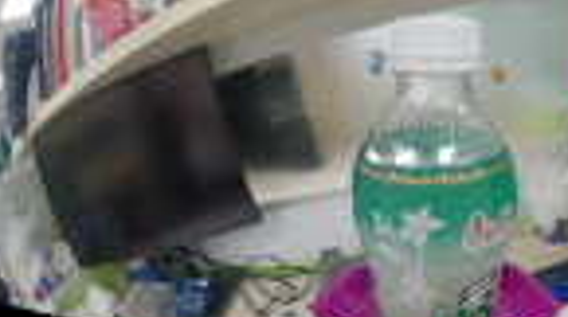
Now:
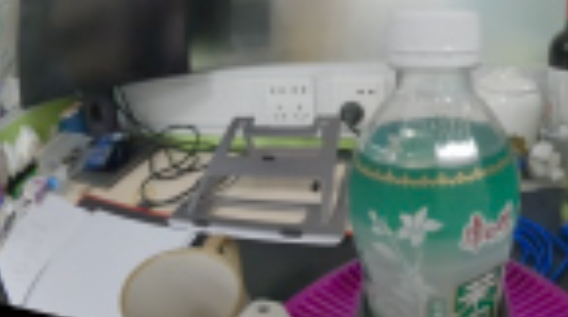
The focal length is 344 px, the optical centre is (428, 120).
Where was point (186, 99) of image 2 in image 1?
[260, 238]
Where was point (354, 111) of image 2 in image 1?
hidden
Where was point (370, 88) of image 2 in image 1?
hidden
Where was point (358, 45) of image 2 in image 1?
hidden
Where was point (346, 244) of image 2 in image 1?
out of view
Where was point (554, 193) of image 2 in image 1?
out of view
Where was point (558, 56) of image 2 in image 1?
out of view
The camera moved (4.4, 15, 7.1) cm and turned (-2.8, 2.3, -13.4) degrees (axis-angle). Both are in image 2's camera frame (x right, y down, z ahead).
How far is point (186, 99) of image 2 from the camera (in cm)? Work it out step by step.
In image 1: (260, 238)
Lens distortion: too large to triangulate
Estimated depth ≈ 50.5 cm
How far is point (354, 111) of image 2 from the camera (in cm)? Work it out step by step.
In image 1: hidden, so can't triangulate
Estimated depth ≈ 49.9 cm
